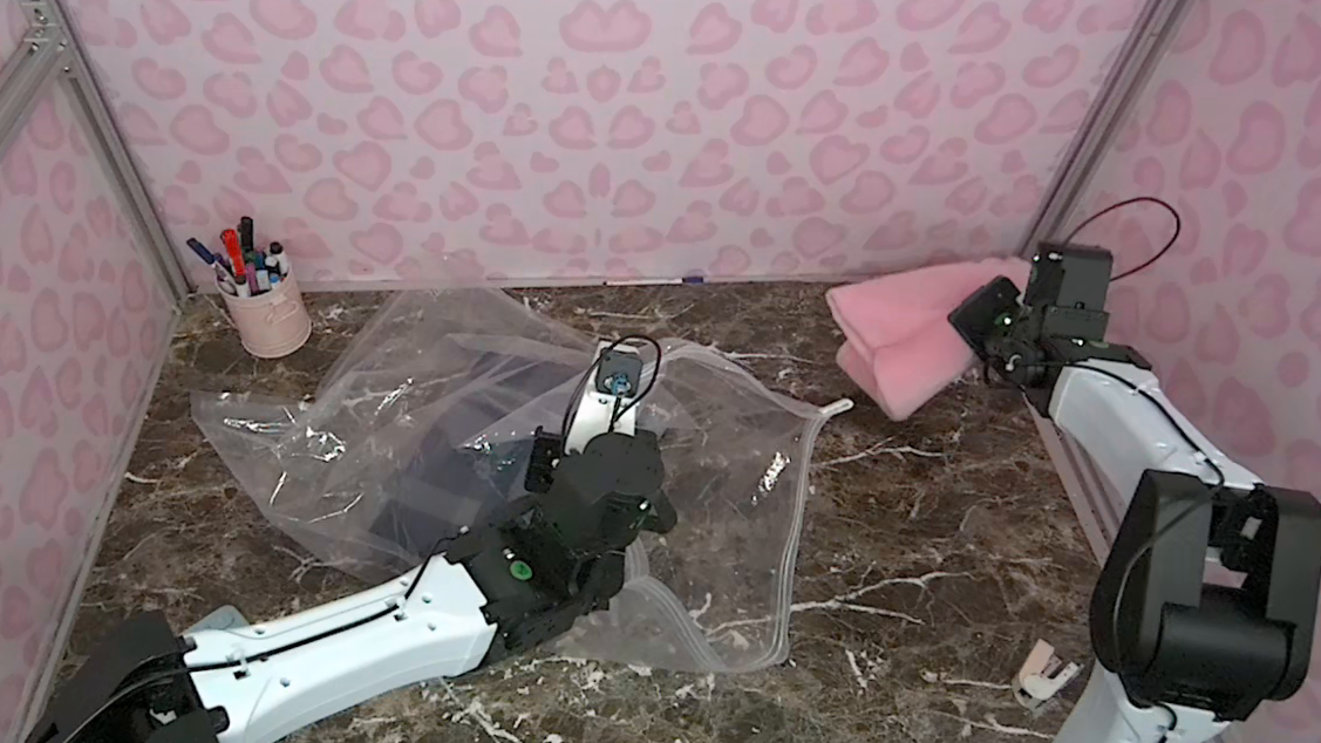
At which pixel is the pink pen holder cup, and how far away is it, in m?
(278, 320), 1.104 m
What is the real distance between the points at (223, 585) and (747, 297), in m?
0.761
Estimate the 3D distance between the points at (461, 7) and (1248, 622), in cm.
87.6
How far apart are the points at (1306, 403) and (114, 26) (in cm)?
126.0
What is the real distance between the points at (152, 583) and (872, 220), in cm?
100.2
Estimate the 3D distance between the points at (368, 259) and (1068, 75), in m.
0.914
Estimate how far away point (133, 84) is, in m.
1.026
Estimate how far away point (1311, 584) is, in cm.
49.6
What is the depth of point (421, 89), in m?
1.041
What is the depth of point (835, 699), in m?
0.870
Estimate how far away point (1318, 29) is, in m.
0.791
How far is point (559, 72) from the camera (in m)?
1.030
